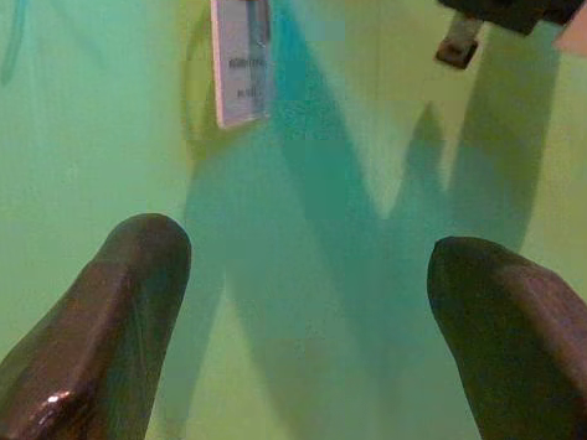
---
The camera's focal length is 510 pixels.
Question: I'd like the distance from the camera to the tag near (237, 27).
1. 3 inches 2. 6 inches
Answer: 2.

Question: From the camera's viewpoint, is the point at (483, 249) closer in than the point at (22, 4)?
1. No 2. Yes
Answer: 2.

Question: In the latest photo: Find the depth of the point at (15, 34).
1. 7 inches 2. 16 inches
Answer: 1.

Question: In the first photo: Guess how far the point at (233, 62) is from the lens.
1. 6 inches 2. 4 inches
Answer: 1.

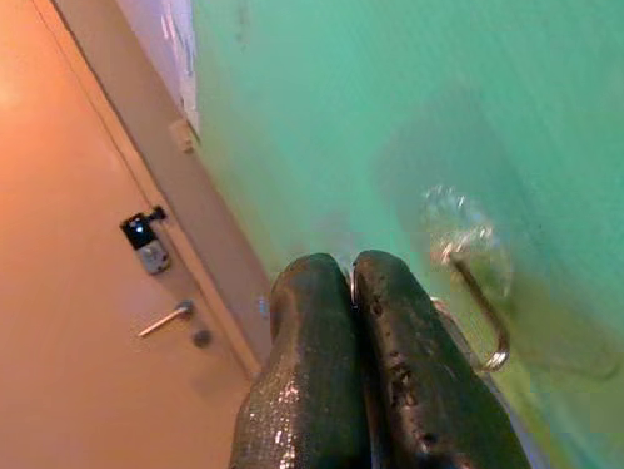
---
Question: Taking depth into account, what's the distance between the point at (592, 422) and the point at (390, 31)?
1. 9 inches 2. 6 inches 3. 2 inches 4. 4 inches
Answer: 4.

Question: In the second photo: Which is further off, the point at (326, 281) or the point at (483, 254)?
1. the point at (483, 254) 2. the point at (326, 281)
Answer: 1.

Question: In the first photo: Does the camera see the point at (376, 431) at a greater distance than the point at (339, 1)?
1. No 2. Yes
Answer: 2.

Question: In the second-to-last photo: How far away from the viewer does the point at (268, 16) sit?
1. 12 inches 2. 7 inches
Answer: 2.

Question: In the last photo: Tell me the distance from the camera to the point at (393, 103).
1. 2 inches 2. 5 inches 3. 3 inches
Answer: 2.

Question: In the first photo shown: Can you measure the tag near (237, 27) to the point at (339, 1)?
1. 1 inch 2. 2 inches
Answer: 2.

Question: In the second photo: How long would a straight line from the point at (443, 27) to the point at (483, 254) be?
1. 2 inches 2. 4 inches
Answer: 1.

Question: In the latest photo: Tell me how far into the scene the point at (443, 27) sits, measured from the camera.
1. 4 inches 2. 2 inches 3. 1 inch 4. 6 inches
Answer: 1.

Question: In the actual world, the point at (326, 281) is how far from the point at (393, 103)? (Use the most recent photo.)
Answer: 2 inches.

